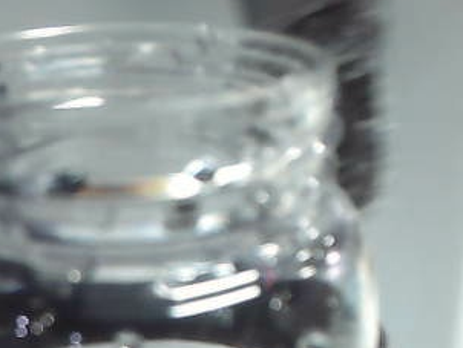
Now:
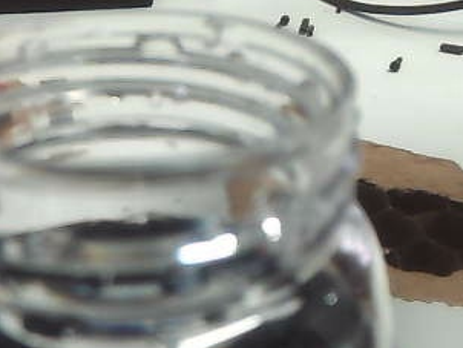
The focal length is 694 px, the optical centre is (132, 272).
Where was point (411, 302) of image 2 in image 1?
out of view
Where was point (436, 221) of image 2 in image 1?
out of view
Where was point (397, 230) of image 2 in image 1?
out of view
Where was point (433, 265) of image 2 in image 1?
out of view
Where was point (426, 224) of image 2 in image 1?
out of view
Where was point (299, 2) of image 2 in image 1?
out of view
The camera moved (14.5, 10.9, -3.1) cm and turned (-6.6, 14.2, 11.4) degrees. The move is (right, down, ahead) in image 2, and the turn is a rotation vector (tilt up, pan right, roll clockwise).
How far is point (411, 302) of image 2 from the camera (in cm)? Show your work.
Match in image 1: out of view, so can't triangulate
Depth by eye ≈ 20.6 cm
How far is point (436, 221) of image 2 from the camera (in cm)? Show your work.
Match in image 1: out of view, so can't triangulate
Depth by eye ≈ 22.8 cm
